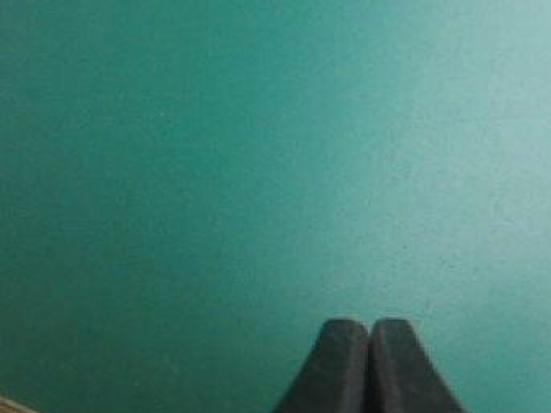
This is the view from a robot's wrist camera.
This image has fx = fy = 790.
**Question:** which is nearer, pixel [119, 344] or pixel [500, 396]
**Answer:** Pixel [500, 396] is closer to the camera.

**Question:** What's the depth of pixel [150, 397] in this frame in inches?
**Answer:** Roughly 13.1 inches.

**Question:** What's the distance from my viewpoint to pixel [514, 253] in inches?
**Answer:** That's 11.9 inches.

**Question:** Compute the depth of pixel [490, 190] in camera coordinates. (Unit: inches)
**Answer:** Maybe 12.1 inches.

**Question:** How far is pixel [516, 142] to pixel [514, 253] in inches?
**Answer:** About 1.7 inches.

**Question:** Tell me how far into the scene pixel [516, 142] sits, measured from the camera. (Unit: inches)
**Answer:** Approximately 12.1 inches.

